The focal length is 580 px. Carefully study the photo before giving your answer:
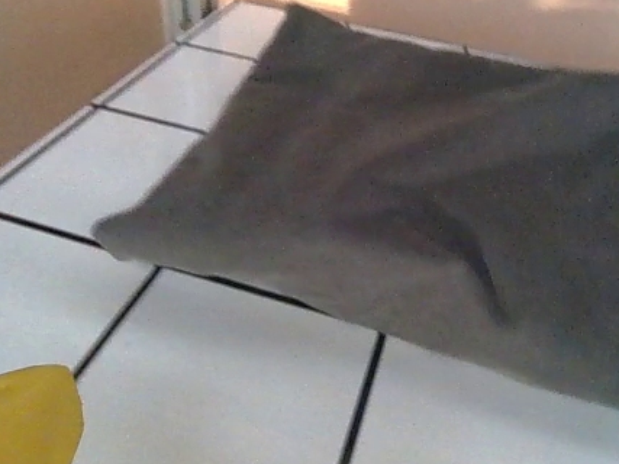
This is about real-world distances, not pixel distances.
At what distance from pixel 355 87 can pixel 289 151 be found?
0.233 feet

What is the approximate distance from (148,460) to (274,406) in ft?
0.143

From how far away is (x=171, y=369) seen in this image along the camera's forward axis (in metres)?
0.217

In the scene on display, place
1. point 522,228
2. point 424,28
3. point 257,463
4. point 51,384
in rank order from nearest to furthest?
point 51,384
point 257,463
point 522,228
point 424,28

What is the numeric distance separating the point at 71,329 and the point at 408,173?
145 mm

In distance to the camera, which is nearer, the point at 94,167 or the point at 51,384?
the point at 51,384

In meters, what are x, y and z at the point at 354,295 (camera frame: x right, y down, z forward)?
(0.017, 0.023, 0.216)

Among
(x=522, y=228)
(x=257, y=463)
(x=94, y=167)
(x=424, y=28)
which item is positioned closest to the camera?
(x=257, y=463)

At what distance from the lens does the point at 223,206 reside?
0.739ft

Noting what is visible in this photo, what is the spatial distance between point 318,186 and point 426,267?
58 millimetres

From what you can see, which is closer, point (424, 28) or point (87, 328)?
point (87, 328)

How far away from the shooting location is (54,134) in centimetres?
32.3

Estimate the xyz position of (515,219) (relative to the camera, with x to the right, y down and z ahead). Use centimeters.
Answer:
(8.2, -0.5, 22.3)

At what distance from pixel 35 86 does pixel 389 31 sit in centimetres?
25.8

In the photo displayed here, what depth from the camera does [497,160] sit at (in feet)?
0.825

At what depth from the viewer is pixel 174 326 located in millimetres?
230

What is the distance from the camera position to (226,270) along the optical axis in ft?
0.714

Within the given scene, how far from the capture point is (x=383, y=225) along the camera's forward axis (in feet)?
0.697

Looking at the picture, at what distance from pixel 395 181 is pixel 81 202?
0.152 metres

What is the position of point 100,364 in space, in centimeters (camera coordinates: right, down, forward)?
(-7.5, 4.7, 21.7)

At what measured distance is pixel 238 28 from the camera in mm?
445

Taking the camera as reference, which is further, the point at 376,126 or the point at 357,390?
the point at 376,126

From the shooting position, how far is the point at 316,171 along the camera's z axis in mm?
241
